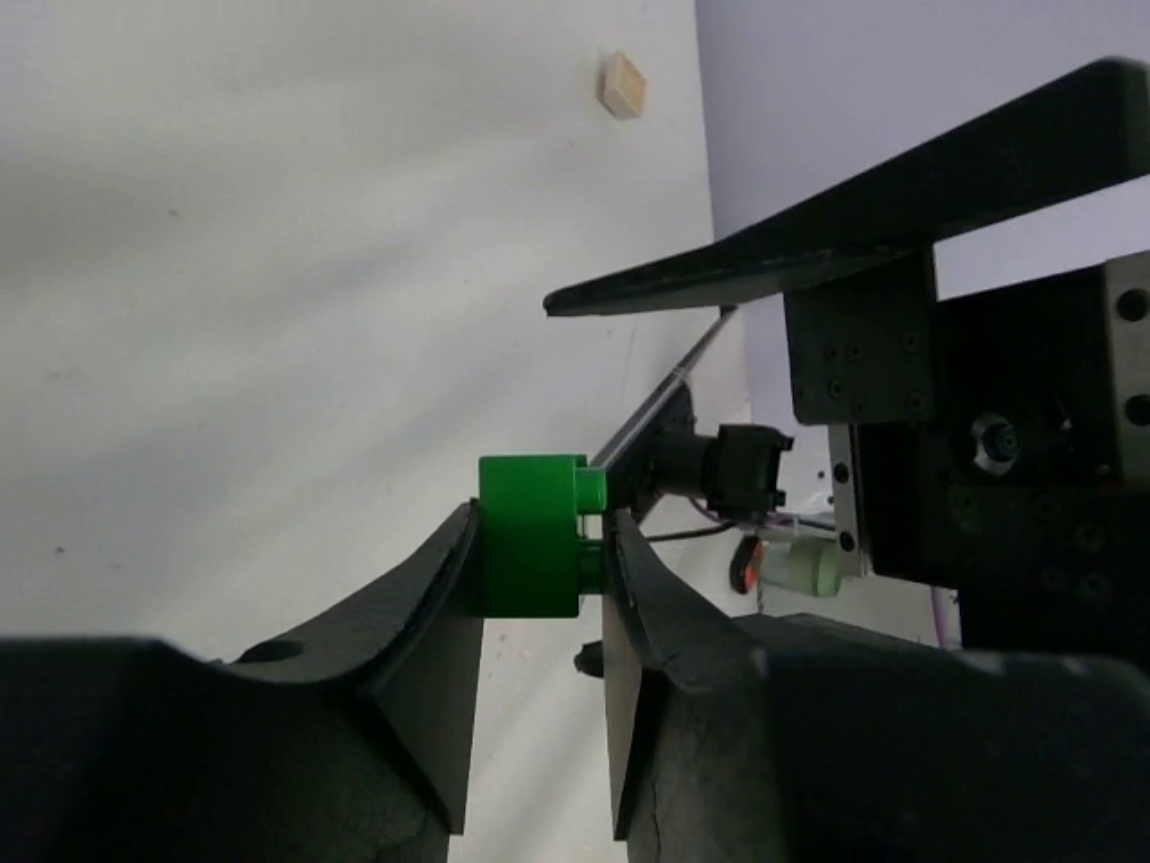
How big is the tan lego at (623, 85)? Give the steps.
Real span ≈ 4.9 cm
Edge pixels: (623, 53), (623, 119)
Span in the image = 119 − 53 = 66 px
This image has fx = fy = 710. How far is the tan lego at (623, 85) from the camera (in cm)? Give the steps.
Distance = focal length × real span ÷ span in the image = 710 × 4.9 ÷ 66 = 52.7 cm
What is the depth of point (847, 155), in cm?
72.4
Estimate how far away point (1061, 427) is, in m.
0.153
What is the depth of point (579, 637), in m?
0.619
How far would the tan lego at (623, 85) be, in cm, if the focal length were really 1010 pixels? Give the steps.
Distance = focal length × real span ÷ span in the image = 1010 × 4.9 ÷ 66 = 75.0 cm
